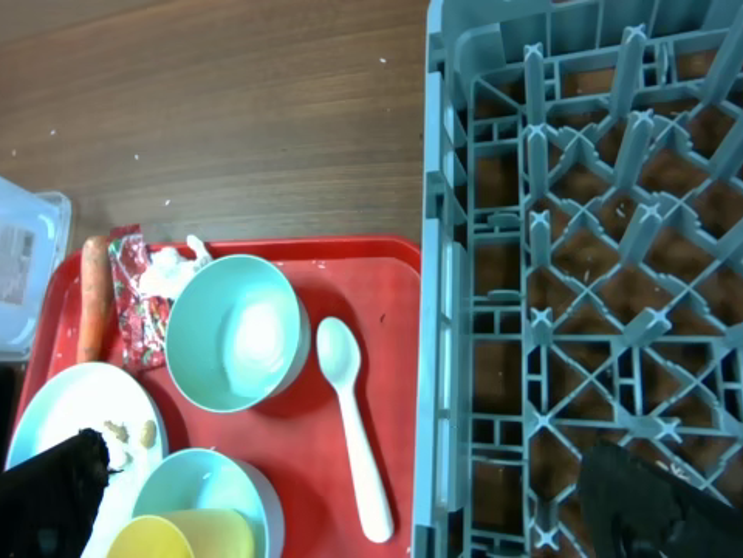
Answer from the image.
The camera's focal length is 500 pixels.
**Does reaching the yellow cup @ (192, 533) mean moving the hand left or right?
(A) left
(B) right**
(A) left

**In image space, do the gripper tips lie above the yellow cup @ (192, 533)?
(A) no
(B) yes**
(B) yes

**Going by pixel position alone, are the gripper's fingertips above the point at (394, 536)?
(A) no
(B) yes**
(B) yes

